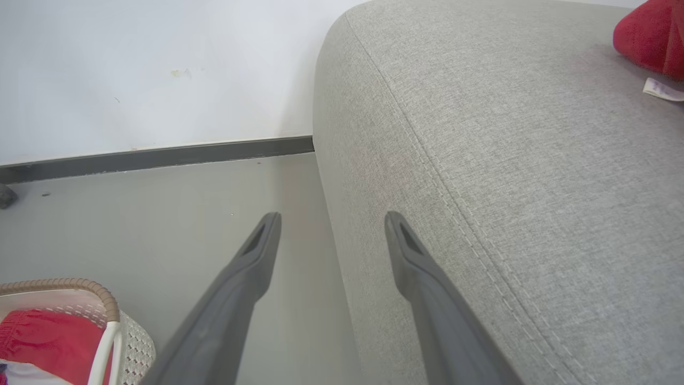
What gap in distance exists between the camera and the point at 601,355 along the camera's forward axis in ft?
0.328

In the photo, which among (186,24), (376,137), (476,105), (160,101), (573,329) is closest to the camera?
(573,329)

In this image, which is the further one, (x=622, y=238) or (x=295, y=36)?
(x=295, y=36)

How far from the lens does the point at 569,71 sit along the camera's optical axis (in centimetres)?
19.1

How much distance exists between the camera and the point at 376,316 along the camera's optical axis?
7.86 inches

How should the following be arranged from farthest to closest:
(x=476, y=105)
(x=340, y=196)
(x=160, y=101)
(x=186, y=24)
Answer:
(x=160, y=101) > (x=186, y=24) > (x=340, y=196) > (x=476, y=105)

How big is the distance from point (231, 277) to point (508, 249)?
126 millimetres

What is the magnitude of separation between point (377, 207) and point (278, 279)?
0.313 m

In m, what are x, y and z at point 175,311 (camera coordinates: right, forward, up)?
(-0.269, 0.409, -0.159)

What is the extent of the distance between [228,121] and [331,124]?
33.4cm

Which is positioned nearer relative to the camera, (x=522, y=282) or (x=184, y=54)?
(x=522, y=282)

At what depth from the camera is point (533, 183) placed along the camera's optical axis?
0.140 m

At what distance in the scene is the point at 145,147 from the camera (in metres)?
0.545

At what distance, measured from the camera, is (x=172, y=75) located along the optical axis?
44.8 cm

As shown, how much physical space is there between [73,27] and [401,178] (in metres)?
0.547

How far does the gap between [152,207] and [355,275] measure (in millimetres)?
492

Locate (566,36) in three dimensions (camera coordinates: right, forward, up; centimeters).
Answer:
(21.0, 23.0, 16.4)

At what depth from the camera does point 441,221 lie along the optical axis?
15.1cm

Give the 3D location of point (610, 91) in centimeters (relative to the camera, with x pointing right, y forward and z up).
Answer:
(19.4, 17.7, 8.7)

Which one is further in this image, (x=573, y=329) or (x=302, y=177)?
(x=302, y=177)

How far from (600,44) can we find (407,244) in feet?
0.977

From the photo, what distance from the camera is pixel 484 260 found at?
0.428ft

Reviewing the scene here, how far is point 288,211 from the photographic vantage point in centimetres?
53.7
